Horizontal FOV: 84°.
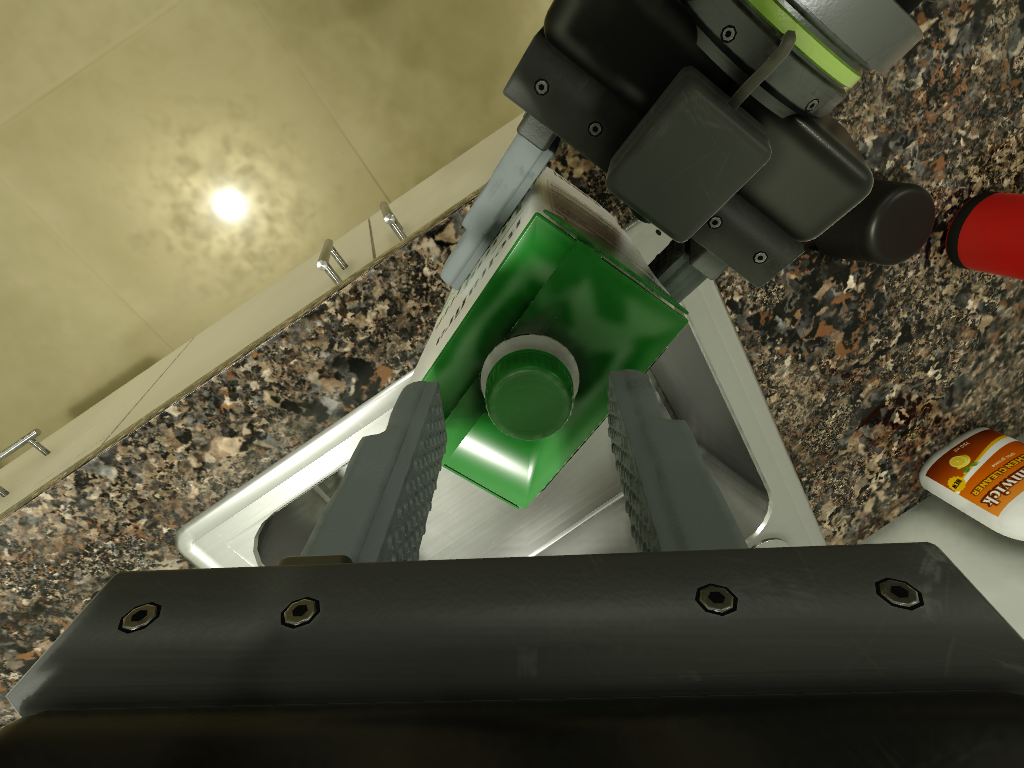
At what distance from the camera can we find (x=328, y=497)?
70.9 cm

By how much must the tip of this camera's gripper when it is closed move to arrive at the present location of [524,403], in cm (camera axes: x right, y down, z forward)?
(0.0, -0.1, 0.4)

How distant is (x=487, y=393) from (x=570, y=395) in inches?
0.96

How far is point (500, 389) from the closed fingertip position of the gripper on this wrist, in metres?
0.009

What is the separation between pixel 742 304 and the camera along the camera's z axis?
550 mm

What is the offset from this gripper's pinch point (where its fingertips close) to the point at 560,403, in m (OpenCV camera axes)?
(0.010, -0.001, 0.003)

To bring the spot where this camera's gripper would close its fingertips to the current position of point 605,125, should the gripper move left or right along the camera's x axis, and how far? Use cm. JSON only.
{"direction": "right", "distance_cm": 2.5}

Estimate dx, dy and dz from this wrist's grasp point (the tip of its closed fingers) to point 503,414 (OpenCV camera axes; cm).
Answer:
(-0.6, 0.3, 0.6)

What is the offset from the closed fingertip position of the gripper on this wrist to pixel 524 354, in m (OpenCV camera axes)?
(0.000, -0.015, 0.005)

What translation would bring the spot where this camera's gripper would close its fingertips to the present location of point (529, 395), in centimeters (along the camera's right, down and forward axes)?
(0.1, -0.3, 0.3)

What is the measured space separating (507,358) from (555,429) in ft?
0.084

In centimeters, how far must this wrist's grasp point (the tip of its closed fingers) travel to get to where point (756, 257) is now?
9.9

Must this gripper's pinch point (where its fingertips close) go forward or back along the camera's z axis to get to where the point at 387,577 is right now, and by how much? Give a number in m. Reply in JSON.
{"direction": "back", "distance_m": 0.089}

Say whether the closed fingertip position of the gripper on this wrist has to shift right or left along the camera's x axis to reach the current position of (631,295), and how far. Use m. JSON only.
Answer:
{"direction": "right", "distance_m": 0.032}

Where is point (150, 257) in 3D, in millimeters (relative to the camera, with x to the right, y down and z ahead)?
(-773, -270, 1216)

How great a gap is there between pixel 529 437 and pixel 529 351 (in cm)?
2.6

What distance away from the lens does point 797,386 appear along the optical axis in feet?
1.984

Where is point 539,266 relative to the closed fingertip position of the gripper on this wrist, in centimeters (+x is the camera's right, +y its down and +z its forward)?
(0.4, -4.1, 0.3)

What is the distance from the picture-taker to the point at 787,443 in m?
0.632

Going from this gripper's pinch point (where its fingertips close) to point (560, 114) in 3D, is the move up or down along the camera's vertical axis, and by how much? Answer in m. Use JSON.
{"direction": "up", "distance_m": 0.091}
